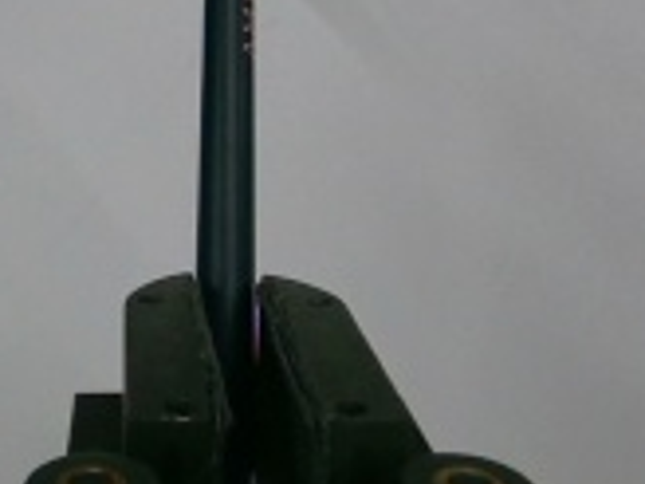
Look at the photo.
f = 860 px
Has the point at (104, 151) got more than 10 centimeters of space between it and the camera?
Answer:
Yes.
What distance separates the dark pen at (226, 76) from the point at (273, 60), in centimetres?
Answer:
16.0 centimeters.
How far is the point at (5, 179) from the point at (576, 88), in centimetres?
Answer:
15.6 centimeters.
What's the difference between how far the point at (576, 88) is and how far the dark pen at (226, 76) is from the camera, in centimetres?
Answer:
16.4 centimeters.
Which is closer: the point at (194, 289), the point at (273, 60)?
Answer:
The point at (194, 289).
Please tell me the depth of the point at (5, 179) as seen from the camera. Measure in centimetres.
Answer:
21.9 centimeters.
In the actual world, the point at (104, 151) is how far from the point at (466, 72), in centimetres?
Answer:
10.2 centimeters.
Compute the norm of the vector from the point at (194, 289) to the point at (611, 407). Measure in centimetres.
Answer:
15.6 centimeters.
